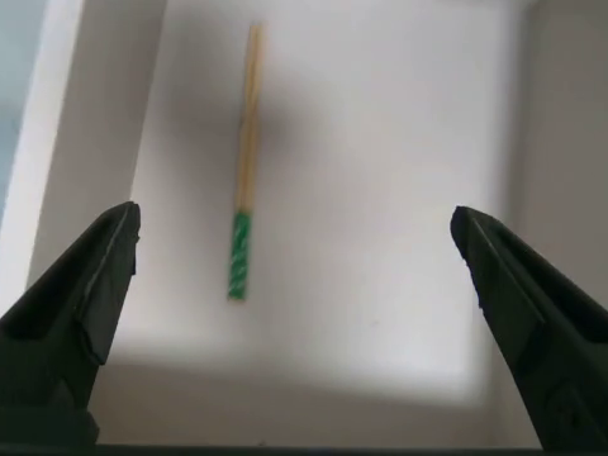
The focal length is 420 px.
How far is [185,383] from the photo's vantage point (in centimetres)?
32.6

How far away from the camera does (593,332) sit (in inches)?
3.35

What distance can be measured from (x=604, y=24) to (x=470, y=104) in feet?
0.323

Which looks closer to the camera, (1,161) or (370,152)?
(370,152)

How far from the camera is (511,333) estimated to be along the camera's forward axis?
100 millimetres

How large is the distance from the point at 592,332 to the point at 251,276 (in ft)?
0.886

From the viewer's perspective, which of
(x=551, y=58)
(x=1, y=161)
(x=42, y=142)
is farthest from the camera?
(x=1, y=161)

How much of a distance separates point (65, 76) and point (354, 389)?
30.7 centimetres

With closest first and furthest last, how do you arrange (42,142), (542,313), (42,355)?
(42,355) → (542,313) → (42,142)

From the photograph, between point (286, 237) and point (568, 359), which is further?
point (286, 237)

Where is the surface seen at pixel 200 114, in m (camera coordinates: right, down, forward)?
(-0.087, -0.095, 0.340)

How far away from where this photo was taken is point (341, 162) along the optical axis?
349mm

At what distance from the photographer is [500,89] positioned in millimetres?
365

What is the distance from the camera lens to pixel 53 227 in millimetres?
237

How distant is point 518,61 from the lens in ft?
1.187

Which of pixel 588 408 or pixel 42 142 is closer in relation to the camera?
pixel 588 408

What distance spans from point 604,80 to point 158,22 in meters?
0.327

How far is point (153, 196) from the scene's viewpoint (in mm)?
331

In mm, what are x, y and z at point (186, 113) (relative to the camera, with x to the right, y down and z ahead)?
(-98, -96, 339)

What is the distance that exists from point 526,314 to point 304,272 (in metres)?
0.252

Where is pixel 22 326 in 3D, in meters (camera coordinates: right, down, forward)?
(-0.053, 0.019, 0.074)

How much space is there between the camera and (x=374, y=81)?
0.358 metres

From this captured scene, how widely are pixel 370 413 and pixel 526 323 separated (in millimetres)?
280
